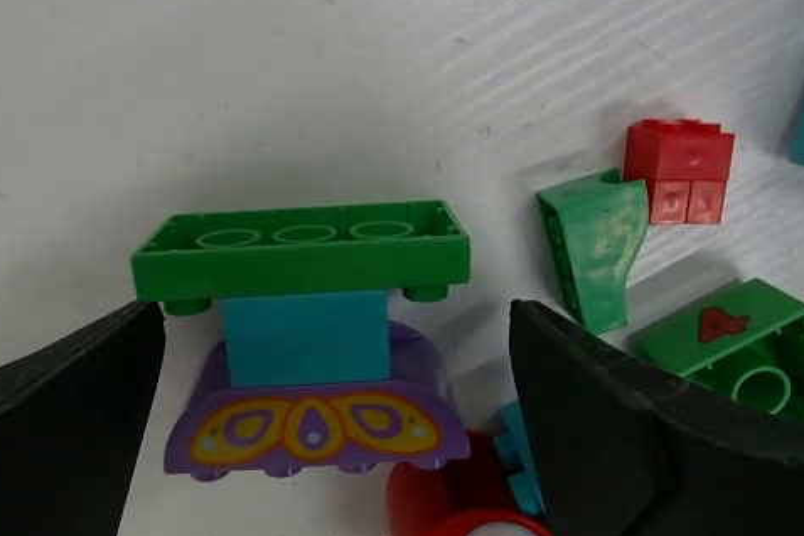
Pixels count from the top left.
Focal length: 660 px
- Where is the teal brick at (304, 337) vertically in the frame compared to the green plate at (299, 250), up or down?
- down
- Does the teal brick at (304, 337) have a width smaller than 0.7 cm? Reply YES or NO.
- NO
